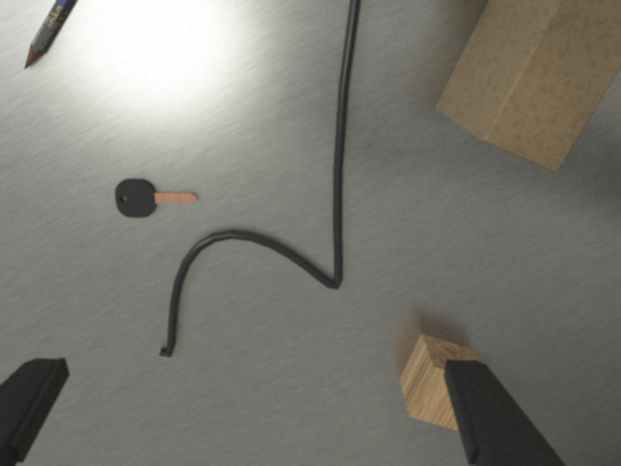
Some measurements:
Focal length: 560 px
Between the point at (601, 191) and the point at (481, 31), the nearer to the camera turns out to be the point at (481, 31).
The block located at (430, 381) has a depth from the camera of 33.3 cm.
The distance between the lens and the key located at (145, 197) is 32.8 cm.
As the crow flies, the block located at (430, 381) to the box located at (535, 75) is 18.8 cm.
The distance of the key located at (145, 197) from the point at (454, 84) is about 18.3 cm.
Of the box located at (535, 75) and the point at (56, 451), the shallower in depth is the box located at (535, 75).
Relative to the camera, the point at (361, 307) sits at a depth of 35.8 cm.
